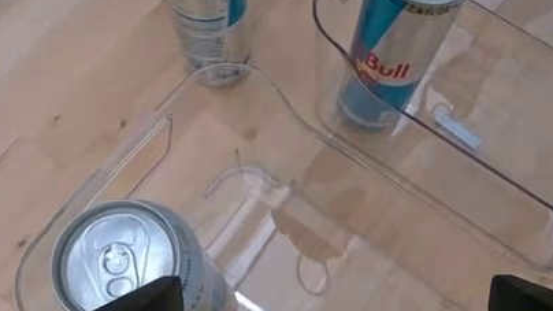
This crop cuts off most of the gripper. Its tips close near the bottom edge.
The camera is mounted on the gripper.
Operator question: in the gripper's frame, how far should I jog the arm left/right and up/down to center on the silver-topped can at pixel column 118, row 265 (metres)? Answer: left by 0.087 metres, down by 0.027 metres
